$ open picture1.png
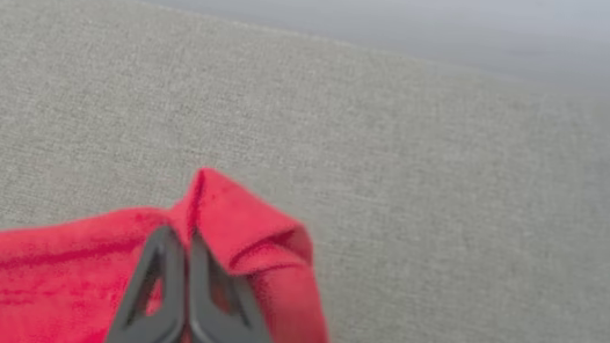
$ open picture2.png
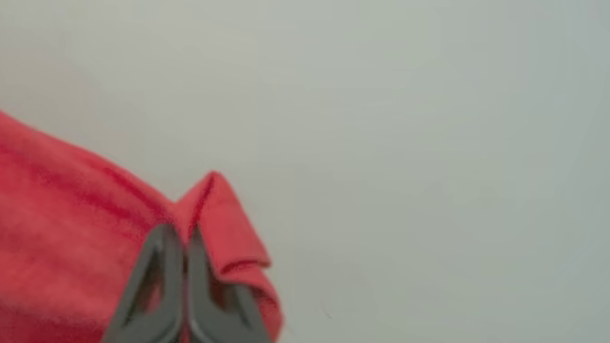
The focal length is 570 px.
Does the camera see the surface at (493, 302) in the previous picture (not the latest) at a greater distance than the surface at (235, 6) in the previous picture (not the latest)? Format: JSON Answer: {"value": false}
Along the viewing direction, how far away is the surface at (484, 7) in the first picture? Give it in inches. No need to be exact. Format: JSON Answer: {"value_in": 19}
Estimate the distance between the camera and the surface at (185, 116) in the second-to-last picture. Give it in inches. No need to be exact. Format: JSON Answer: {"value_in": 12}
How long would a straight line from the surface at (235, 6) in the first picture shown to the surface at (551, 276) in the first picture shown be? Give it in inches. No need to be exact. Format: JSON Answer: {"value_in": 13}
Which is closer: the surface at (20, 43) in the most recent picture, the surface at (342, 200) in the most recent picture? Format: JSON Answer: {"value": "surface at (20, 43) in the most recent picture"}
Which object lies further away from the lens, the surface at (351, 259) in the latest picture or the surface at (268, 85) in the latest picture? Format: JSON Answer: {"value": "surface at (351, 259) in the latest picture"}
